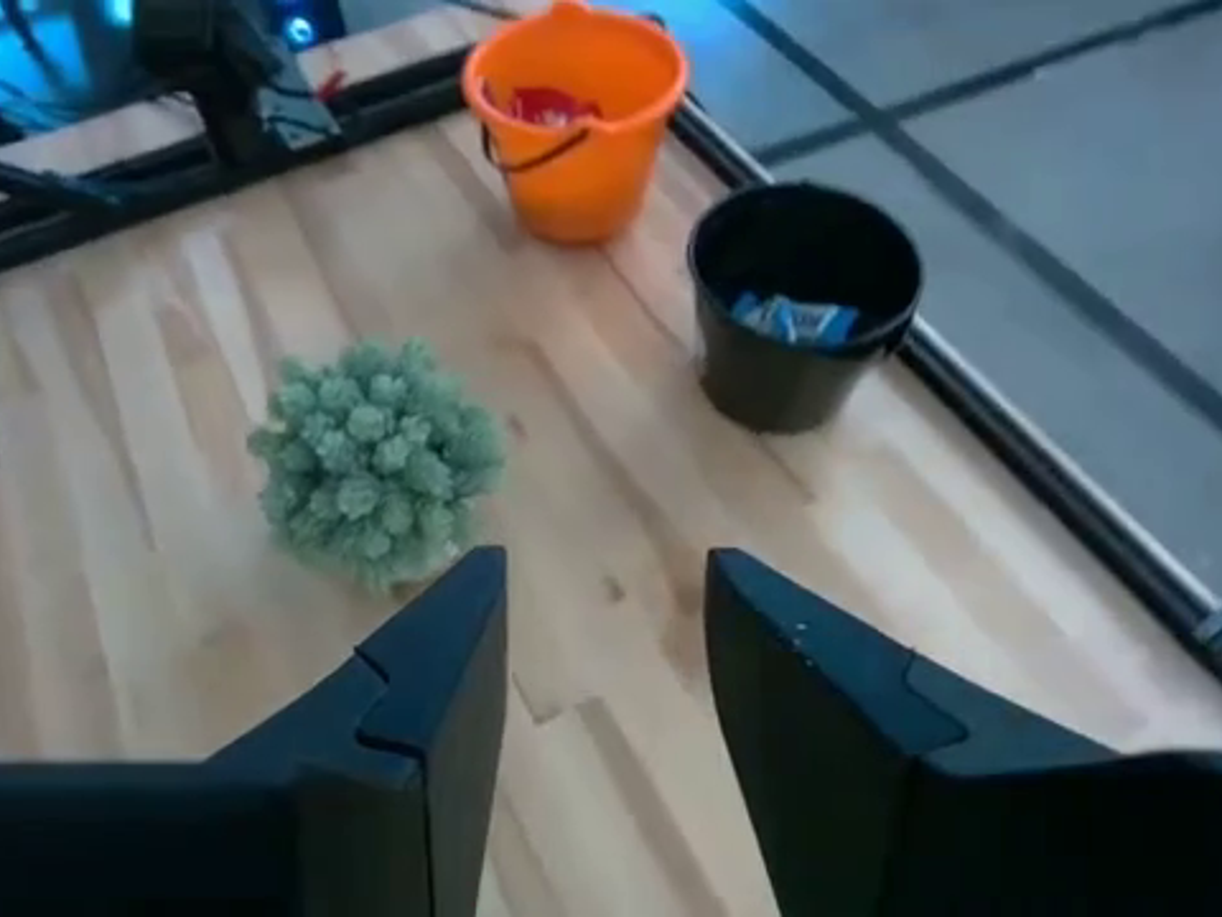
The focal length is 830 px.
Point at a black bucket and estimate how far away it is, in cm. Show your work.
Position in the image: (793, 240)
Opposite edges: (796, 185), (821, 420)
Size in pixels = √((821 − 796)² + (420 − 185)²) = 236 px
Real size ≈ 15.8 cm
Depth = focal length × real size / size in pixels = 830 × 15.8 / 236 = 55.6 cm
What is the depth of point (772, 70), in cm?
225.2
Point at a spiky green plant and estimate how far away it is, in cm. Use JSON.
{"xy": [375, 447], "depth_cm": 43.4}
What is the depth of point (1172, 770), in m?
0.04
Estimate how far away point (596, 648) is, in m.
0.51
